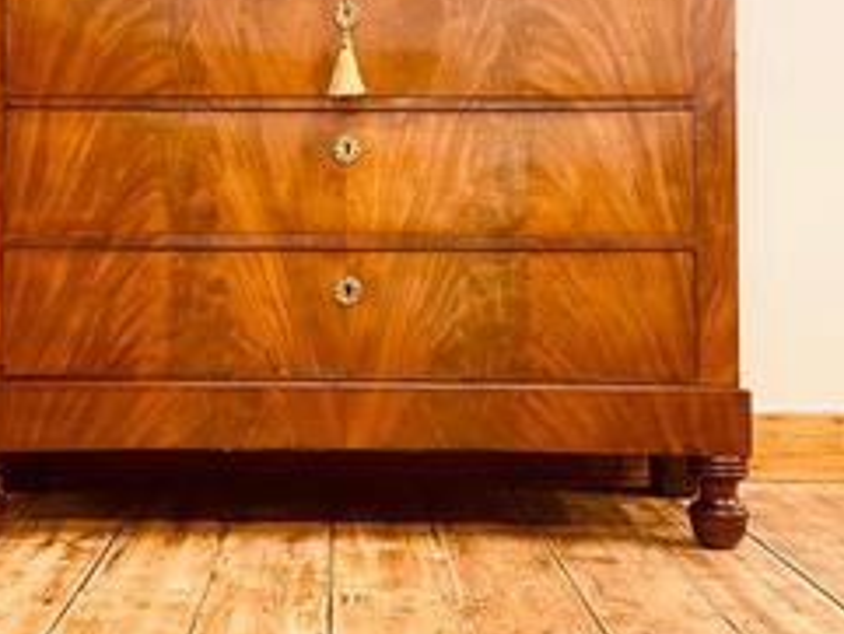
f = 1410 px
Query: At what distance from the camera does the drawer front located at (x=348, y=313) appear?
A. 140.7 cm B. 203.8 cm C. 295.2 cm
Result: B.
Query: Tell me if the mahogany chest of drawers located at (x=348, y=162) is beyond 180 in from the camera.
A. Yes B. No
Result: B.
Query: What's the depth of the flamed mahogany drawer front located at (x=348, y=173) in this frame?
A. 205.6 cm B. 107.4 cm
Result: A.
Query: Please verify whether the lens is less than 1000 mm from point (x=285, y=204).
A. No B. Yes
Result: A.
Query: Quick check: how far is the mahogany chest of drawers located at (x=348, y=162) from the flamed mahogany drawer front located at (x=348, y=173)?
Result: 1.5 cm
